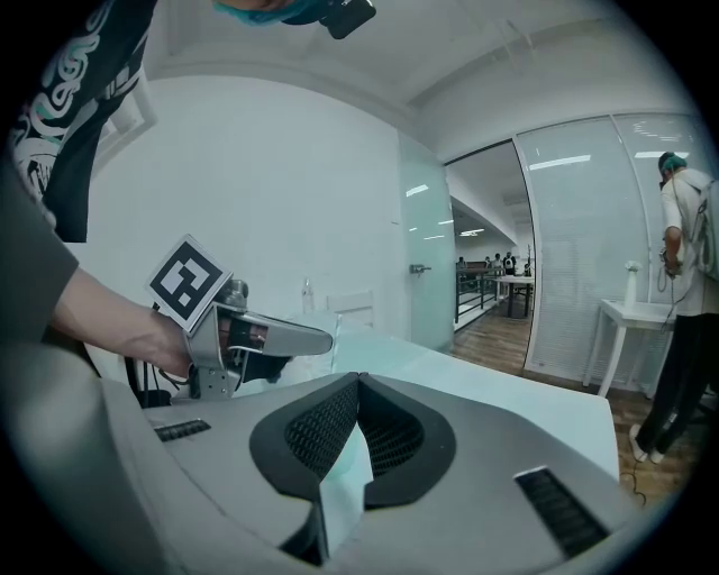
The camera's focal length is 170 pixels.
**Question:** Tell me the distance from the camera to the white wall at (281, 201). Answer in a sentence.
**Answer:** The camera depth at the white wall at (281, 201) is 88.7 centimeters.

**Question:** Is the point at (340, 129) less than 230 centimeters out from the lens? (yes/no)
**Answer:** yes

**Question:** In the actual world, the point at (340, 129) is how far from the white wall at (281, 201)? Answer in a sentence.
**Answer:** Measured point to point, the point at (340, 129) and the white wall at (281, 201) are 81.0 centimeters apart.

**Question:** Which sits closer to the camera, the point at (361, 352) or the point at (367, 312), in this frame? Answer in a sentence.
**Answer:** In the comparison between the point at (361, 352) and the point at (367, 312), the closer to the camera is the point at (361, 352).

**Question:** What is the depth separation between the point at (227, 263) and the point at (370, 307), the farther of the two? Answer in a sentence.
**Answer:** The point at (370, 307) is more remote from the camera than the point at (227, 263) by 48.3 centimeters.

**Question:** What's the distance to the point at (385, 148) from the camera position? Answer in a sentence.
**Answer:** The point at (385, 148) appears at a camera distance of 128.0 centimeters.

